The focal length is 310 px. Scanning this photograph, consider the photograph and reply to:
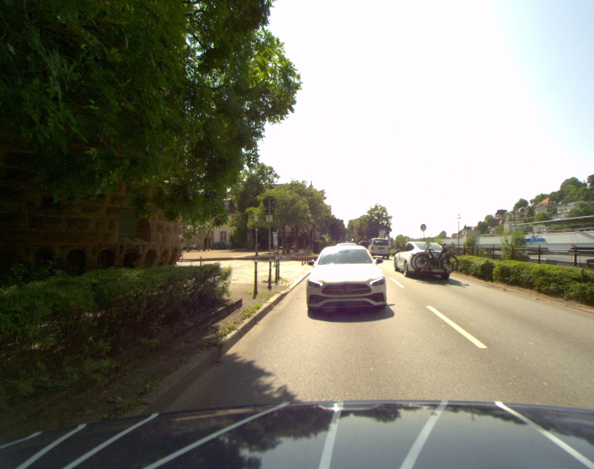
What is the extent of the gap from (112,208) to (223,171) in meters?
7.17

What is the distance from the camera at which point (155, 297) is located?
13.5 ft

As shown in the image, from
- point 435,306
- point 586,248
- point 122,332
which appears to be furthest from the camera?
point 586,248

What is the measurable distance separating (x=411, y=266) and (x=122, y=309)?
10545 mm

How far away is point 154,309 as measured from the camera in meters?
4.11

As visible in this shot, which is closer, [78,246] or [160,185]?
[160,185]

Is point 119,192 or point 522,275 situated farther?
point 522,275

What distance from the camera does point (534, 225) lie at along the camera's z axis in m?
31.3

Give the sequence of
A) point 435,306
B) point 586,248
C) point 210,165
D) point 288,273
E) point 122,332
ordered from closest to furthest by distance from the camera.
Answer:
point 122,332
point 210,165
point 435,306
point 288,273
point 586,248

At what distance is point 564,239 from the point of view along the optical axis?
2309 centimetres

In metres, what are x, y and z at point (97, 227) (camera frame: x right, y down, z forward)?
(-5.96, -0.20, 10.44)

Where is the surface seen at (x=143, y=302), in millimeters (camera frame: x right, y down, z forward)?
(-1784, 820, 3975)

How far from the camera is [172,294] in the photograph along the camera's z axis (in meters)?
4.64

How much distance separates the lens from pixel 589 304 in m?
6.46

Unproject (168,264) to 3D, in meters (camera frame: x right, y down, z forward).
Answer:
(-4.96, 1.23, 13.15)

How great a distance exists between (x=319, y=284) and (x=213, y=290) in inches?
83.1

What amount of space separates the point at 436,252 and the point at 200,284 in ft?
29.5

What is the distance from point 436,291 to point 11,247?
1234 centimetres

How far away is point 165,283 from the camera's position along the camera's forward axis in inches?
186

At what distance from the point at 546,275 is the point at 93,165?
34.1 ft

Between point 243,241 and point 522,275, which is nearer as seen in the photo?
point 522,275

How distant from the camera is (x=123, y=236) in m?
11.4

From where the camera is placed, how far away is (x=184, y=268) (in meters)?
21.8
